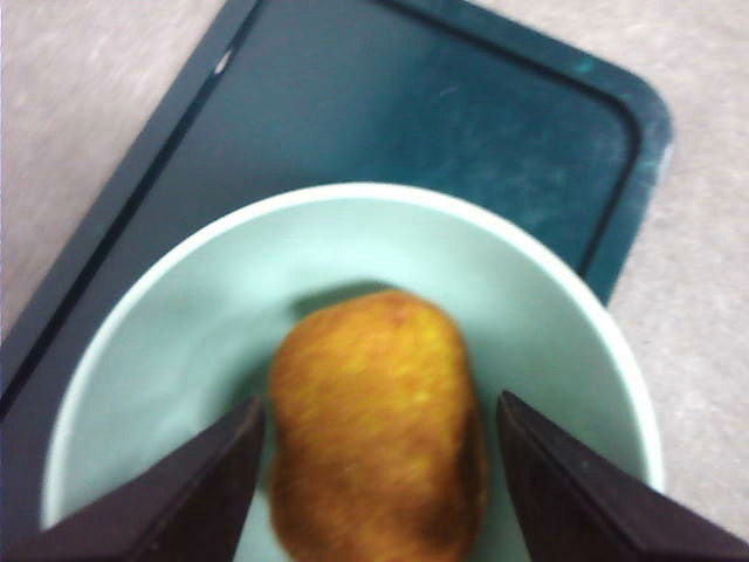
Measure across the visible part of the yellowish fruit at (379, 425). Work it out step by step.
Actual size ≈ 5.2 cm
Edges: (274, 425), (481, 425)
Size in the image = 481 - 274 = 207 px
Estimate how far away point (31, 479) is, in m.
0.161
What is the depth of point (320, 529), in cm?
11.9
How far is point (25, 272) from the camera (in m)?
0.179
